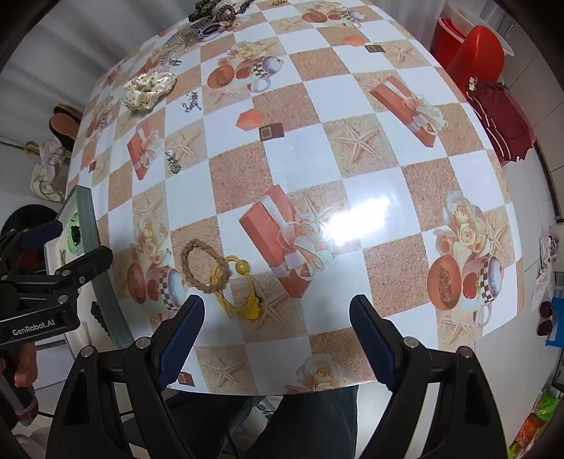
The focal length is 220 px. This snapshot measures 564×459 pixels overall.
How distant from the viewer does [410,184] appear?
0.176m

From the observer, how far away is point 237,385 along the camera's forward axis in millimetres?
197

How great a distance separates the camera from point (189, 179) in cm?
22.8

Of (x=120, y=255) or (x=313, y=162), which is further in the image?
(x=120, y=255)

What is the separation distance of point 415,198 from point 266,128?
0.556 feet

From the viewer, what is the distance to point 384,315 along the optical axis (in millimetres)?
173

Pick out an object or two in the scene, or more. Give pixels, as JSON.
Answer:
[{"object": "yellow cord bracelet", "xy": [234, 288]}, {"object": "braided bracelet", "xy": [201, 263]}]

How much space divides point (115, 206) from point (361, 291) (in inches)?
13.45

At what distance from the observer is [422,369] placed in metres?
0.053

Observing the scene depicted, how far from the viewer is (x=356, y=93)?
0.192 m

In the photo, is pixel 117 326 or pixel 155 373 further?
pixel 117 326

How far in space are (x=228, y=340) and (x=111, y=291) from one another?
198mm

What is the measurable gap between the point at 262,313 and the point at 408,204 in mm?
173

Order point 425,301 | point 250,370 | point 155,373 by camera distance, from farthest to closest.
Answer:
point 250,370
point 425,301
point 155,373

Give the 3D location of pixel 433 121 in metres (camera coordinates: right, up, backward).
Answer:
(0.177, 0.135, -0.167)

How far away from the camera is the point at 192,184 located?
8.90 inches

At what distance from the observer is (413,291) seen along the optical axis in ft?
0.553

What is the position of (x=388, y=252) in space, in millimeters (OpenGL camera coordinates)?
(102, -10, -178)
